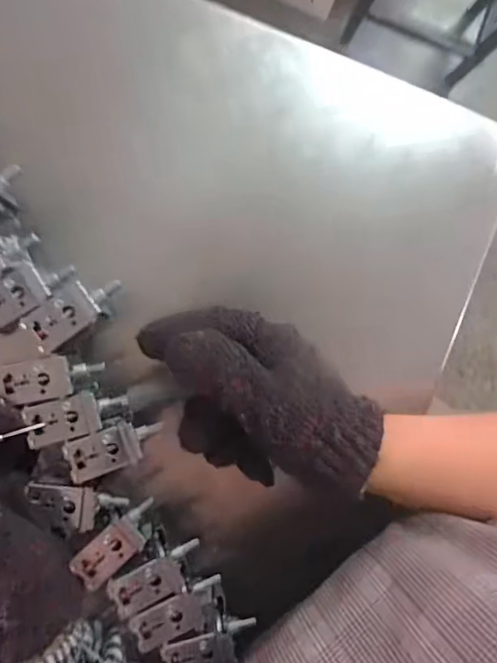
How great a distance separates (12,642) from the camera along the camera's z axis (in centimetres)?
24.5

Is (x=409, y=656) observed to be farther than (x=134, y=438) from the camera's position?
No

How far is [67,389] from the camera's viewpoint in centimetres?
28.1

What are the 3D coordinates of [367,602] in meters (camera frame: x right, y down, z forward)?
(0.059, 0.134, 0.261)

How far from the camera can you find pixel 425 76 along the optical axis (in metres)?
1.329

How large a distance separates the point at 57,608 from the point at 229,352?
0.157m

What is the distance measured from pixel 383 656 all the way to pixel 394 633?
11mm

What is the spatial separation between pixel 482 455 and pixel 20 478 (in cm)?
25.7

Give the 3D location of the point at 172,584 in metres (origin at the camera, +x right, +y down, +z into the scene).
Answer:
(-0.043, 0.141, 0.295)

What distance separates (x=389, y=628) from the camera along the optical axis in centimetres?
24.3

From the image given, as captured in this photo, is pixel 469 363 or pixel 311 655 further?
pixel 469 363

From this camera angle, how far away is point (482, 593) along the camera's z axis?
227mm

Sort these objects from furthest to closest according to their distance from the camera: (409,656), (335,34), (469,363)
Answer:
(469,363), (335,34), (409,656)

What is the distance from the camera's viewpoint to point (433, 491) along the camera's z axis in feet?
1.001

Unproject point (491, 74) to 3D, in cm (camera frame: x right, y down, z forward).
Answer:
(58.8, -62.1, 128.4)

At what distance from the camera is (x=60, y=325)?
0.279m

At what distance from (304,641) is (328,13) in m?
1.272

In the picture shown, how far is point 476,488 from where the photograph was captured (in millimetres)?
302

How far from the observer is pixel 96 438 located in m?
0.288

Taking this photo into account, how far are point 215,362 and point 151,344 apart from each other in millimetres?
51

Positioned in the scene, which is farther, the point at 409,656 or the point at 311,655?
the point at 311,655

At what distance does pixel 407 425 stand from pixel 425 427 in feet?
0.033

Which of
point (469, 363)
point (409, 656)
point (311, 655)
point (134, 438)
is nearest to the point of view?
point (409, 656)
